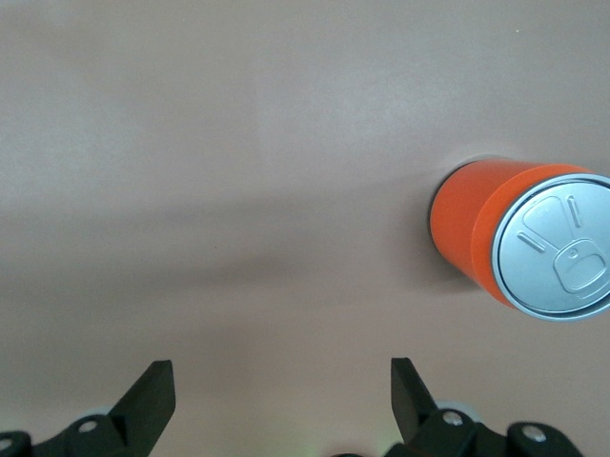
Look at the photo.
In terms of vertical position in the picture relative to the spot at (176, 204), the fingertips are further down.
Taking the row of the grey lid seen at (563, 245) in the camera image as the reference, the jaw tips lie below it.
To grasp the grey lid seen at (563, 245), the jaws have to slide right.
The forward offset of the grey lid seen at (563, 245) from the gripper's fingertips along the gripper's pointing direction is 23.1 cm.
